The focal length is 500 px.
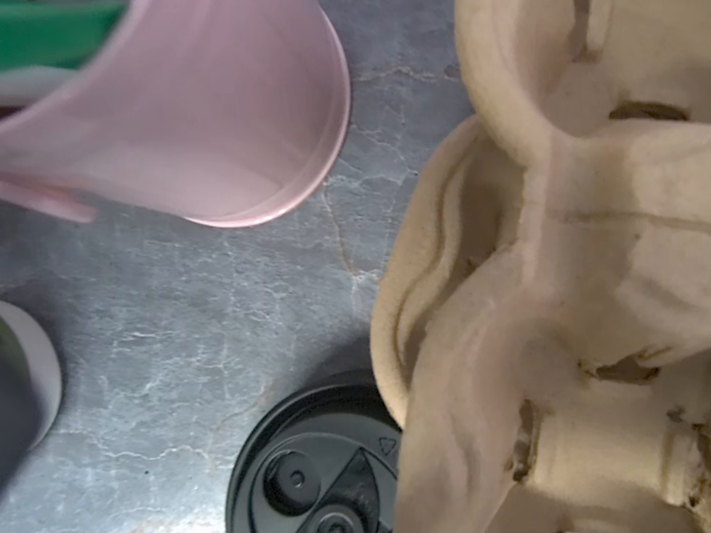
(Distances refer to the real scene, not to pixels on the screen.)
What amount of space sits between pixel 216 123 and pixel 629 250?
0.294 ft

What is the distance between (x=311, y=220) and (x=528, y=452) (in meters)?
0.115

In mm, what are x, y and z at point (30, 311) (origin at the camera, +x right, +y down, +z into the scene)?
(-123, 18, 224)

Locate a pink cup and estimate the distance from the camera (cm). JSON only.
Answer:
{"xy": [212, 111], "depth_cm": 11.5}

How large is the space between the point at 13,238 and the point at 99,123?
156mm

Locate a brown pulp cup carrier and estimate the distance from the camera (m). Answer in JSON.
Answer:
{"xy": [662, 248], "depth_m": 0.083}

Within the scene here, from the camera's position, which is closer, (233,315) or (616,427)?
(616,427)

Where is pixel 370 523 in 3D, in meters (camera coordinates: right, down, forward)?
(0.005, 0.075, 0.152)

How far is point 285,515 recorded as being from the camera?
0.535ft

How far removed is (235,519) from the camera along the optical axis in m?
0.167

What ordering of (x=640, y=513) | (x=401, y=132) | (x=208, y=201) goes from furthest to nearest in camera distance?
(x=401, y=132)
(x=208, y=201)
(x=640, y=513)

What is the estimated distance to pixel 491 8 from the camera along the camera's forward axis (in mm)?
94

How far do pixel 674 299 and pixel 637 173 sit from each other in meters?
0.023

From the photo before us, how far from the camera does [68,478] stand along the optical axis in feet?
0.720

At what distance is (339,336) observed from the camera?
0.646ft

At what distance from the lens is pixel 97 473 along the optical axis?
0.217 metres

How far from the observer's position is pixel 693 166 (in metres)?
0.083

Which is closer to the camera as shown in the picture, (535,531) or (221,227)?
(535,531)

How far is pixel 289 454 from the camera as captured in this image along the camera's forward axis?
0.552 feet
